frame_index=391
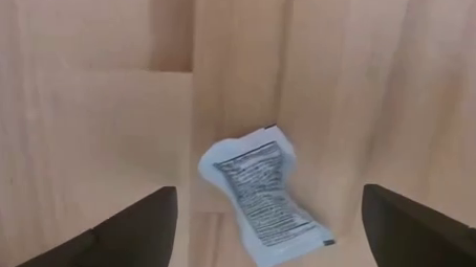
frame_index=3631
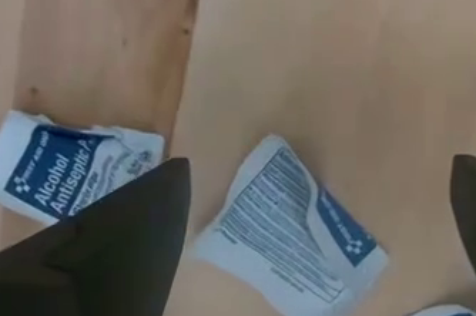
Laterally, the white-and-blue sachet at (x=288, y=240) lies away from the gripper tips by 1 cm left.
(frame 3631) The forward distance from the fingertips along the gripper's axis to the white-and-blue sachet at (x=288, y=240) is 1 cm.
